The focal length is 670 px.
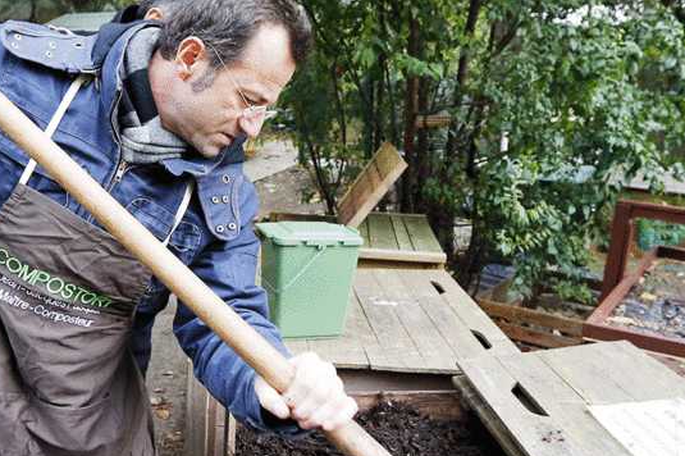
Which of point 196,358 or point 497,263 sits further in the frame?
point 497,263

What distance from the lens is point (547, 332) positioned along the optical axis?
16.2ft

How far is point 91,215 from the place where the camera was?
1.47 m

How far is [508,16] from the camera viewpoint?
507 cm

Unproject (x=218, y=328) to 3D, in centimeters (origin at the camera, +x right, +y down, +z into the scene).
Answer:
(-27, 21, 140)

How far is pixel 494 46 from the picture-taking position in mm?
5475

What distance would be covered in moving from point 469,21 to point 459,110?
2.19 ft

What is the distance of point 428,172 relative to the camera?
575cm

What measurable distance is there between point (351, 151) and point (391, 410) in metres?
3.24

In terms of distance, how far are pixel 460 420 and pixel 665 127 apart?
3139 mm

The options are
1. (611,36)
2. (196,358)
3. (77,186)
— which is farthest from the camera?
(611,36)

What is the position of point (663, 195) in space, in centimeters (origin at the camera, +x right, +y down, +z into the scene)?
(235, -23, 506)

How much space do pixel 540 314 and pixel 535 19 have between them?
80.8 inches

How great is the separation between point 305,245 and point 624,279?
2.07 m

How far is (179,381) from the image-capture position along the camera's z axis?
16.3ft

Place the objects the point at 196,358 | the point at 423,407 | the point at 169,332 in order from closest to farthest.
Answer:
the point at 196,358
the point at 423,407
the point at 169,332

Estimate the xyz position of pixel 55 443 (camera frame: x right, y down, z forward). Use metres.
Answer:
(-0.70, 0.53, 1.57)

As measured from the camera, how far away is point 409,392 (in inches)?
112

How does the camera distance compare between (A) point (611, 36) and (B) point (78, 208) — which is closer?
(B) point (78, 208)

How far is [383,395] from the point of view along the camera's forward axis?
9.40 feet

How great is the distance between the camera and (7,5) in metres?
8.64

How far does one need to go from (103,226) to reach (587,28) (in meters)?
4.12

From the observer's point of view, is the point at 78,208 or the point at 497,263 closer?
the point at 78,208
